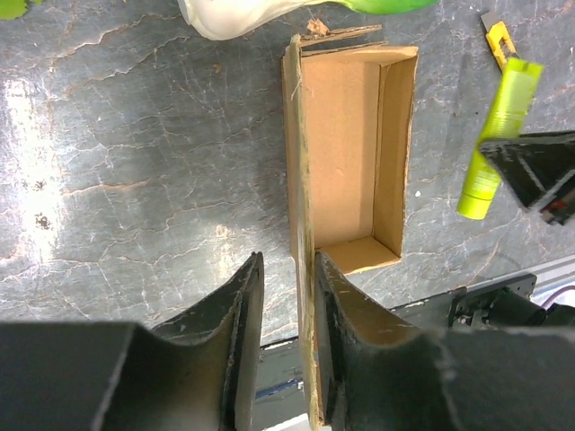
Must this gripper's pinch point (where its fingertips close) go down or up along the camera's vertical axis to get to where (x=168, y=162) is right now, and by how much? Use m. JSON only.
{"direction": "up", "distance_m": 0.059}

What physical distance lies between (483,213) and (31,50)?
0.389 meters

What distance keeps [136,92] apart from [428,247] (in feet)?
1.190

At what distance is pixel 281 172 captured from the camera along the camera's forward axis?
0.310 meters

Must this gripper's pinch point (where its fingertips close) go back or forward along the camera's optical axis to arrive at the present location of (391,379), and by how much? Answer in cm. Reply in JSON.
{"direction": "back", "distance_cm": 10.9}

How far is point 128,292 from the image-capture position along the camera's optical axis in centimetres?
28.1

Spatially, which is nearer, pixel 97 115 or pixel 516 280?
pixel 97 115

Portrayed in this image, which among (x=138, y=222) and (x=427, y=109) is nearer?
(x=138, y=222)

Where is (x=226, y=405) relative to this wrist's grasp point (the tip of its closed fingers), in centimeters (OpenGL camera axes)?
(-1.1, -1.9, 7.8)

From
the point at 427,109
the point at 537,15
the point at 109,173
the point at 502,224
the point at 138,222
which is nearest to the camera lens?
the point at 109,173

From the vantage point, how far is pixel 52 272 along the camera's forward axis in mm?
251

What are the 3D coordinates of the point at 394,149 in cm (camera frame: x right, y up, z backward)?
(8.8, 5.8, -30.3)

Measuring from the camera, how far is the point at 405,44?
1.069 ft

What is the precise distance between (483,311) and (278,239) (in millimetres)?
382

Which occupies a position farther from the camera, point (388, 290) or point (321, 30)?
point (388, 290)

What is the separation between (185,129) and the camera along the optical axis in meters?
0.261

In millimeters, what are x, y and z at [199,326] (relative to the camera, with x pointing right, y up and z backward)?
(-20, -24, -76)

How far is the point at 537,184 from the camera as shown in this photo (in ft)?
0.947

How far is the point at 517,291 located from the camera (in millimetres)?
564

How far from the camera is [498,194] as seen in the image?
47.3 cm

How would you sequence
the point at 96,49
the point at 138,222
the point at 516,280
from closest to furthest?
the point at 96,49 → the point at 138,222 → the point at 516,280

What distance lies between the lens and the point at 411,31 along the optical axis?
1.063 ft

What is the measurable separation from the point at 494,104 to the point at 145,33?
0.976ft

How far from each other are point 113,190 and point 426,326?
1.418 ft

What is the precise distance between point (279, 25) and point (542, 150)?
23.1 centimetres

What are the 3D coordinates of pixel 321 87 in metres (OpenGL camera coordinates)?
(0.023, 0.107, -0.293)

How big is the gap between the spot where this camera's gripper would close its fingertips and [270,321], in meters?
0.229
